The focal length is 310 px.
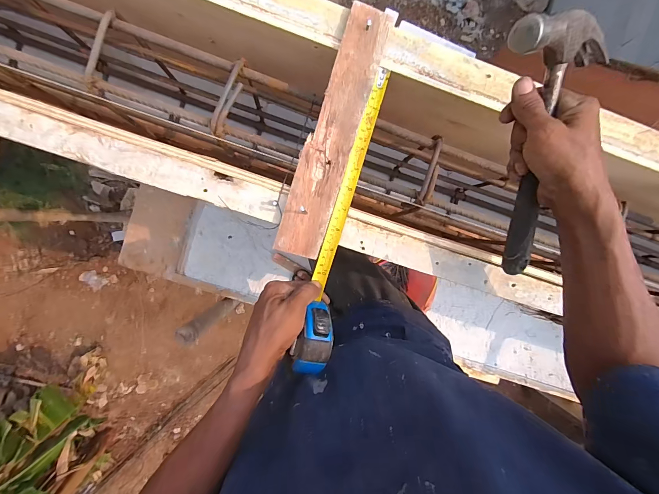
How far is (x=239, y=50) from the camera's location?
445mm

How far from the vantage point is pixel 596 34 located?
27.1cm

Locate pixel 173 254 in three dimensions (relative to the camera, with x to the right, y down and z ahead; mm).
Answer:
(-641, 32, 1289)

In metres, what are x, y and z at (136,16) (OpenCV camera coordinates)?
(-0.260, -0.311, 0.422)

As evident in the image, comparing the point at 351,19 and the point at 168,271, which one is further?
the point at 168,271

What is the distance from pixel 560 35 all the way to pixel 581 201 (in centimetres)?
13.5

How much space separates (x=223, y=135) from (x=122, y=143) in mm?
114

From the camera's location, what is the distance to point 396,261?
393mm

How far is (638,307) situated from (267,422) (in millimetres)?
387

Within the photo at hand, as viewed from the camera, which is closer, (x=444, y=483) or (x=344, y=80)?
(x=444, y=483)

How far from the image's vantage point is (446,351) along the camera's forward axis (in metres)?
0.491

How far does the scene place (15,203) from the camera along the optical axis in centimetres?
158.2

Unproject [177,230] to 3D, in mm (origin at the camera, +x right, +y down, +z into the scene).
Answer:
(-616, -67, 1268)

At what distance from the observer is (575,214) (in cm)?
28.1

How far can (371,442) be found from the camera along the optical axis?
272 millimetres

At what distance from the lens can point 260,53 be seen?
1.441ft

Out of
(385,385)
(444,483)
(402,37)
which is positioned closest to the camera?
(444,483)

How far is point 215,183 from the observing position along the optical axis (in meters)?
0.367

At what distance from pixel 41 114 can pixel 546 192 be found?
1.751ft

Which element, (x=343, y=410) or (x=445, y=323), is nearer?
(x=343, y=410)

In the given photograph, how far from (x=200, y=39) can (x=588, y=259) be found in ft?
1.775

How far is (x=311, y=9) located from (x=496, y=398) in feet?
1.468

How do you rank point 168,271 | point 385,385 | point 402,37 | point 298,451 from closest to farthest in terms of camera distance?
1. point 298,451
2. point 385,385
3. point 402,37
4. point 168,271
